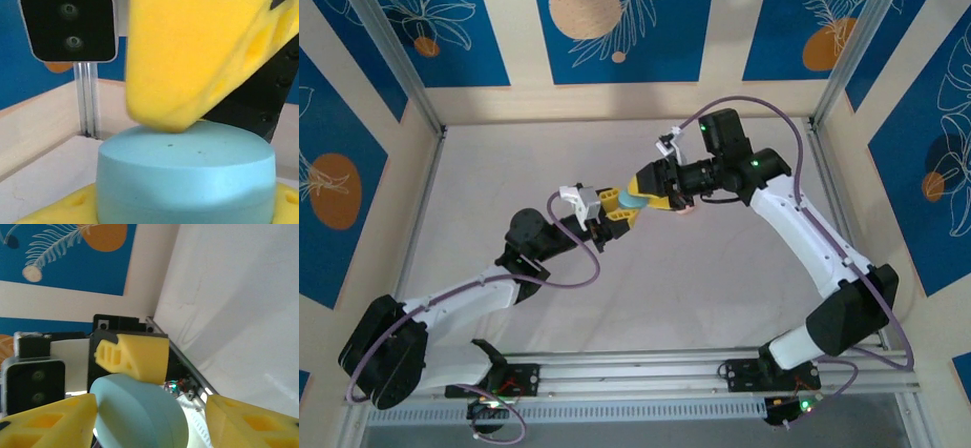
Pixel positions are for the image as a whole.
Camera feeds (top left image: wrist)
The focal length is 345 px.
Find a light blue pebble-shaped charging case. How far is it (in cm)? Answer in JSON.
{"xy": [185, 210], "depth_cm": 6.1}
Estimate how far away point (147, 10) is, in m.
0.08
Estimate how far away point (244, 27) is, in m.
0.07
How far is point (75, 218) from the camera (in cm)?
7.2
